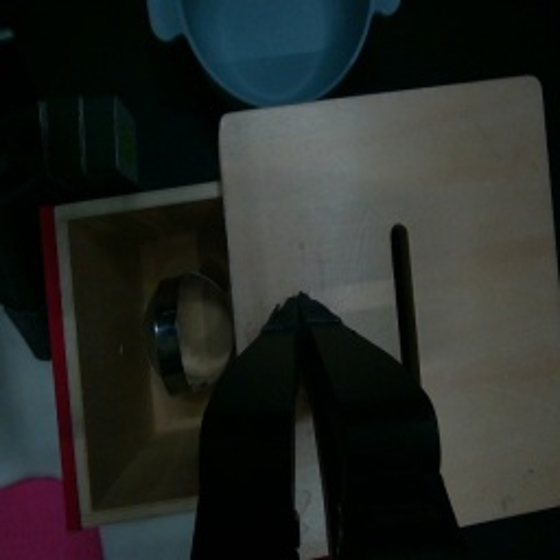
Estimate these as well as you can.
How far from the surface at [241, 331] is the box at [462, 219], in metres? -> 0.096
How far is the box at [462, 219] from me, looking through this camera, in metres? -> 0.139
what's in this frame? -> A dim view of a black gripper over a slotted wooden board that partly covers an open wooden box with a round metallic object in it, with a blue container behind.
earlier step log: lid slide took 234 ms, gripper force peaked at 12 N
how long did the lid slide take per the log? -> 234 ms
The surface at [241, 331] — depth, in metres? -> 0.131
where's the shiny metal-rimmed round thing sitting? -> inside the open wooden box
Distance of the surface at [49, 438] from the lens, in metres? -> 0.227
